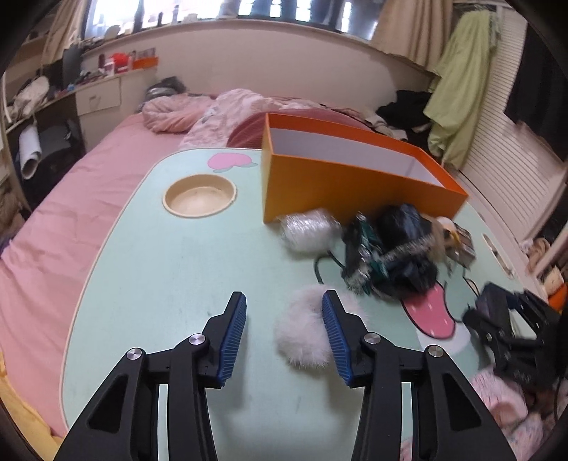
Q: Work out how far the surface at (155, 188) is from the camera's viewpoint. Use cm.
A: Depth: 20.0 cm.
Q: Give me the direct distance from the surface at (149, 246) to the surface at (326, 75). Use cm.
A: 145.1 cm or so.
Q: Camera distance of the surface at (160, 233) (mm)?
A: Its depth is about 162 mm.
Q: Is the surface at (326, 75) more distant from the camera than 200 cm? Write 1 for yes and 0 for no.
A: 0
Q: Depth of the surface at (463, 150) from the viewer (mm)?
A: Roughly 803 mm.
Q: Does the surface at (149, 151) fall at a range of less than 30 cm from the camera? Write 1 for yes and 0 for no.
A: 0
